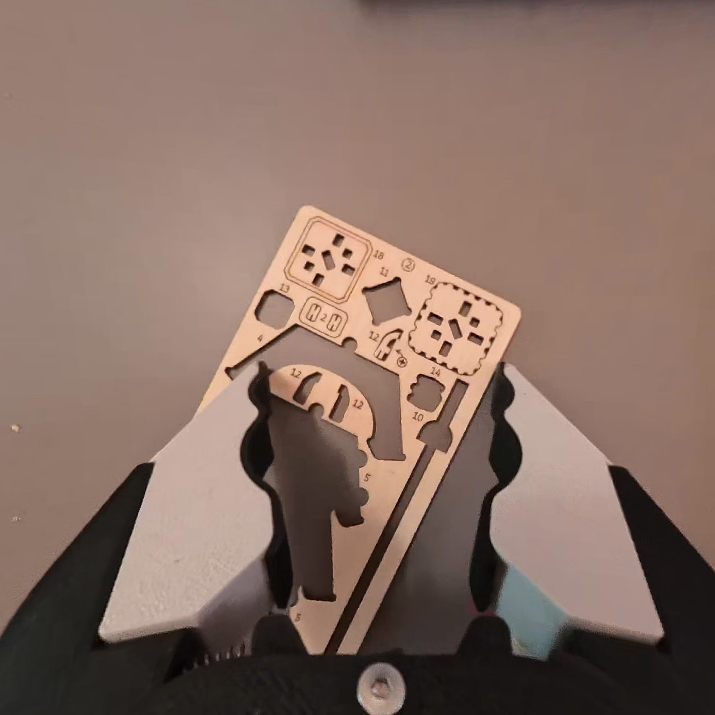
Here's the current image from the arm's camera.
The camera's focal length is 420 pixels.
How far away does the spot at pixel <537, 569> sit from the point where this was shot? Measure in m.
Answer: 0.063
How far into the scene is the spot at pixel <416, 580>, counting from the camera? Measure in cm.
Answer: 14.2
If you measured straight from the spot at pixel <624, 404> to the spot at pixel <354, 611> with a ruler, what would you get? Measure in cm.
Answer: 12.5
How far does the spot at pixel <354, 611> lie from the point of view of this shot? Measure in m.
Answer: 0.142
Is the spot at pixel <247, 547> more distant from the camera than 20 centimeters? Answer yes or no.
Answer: no
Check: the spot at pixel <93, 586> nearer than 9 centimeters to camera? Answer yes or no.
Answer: yes
